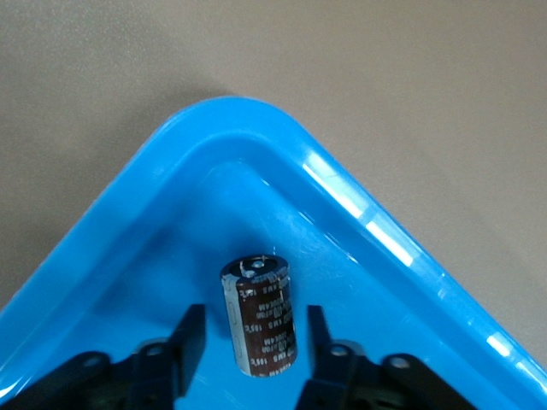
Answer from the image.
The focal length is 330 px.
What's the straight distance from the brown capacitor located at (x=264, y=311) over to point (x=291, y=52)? They're about 112 mm apart.
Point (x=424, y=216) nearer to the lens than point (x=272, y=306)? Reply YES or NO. NO.
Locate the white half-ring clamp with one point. The camera can't see the white half-ring clamp from here.
